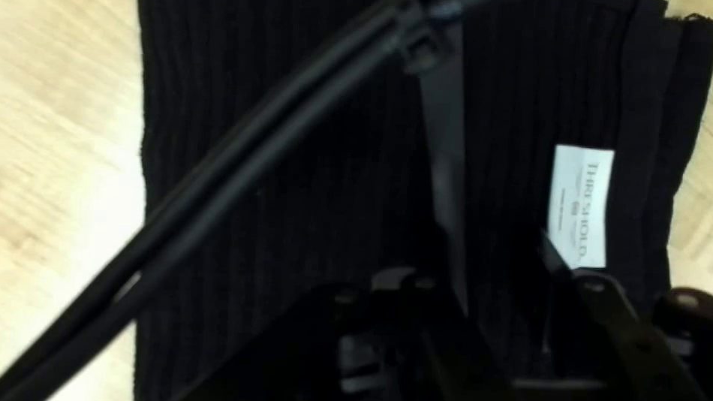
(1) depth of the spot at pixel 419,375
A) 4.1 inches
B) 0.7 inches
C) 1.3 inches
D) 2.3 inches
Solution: A
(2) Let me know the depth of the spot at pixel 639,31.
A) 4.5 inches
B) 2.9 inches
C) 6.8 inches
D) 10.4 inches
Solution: C
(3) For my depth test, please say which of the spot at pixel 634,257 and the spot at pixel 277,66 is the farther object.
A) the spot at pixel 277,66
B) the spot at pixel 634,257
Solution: B
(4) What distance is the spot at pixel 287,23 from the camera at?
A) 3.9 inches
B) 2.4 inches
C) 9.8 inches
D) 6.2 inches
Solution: D
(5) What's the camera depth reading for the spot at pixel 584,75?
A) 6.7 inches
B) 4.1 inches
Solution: A
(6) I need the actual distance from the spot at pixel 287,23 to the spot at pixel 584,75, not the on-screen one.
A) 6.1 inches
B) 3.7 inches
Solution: B
